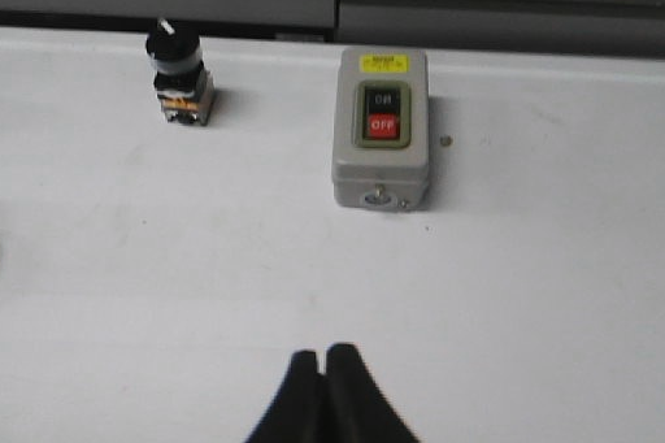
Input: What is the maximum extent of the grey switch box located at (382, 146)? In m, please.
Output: Maybe 0.106 metres.
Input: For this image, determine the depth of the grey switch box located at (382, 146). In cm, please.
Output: That's 37.7 centimetres.
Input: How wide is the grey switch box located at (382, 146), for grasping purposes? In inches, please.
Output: Probably around 2.2 inches.
